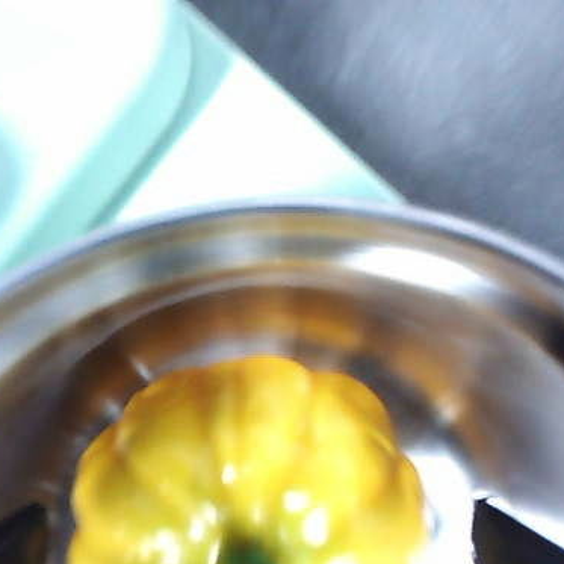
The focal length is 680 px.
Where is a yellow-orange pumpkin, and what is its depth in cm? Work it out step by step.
Position in the image: (245, 529)
Edge pixels: (71, 540), (427, 540)
Apparent size = 427 − 71 = 356 px
Real size ≈ 7.2 cm
Depth = focal length × real size / apparent size = 680 × 7.2 / 356 = 13.8 cm
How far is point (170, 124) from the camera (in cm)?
17.0
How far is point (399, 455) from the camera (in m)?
0.14
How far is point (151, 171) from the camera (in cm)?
17.0
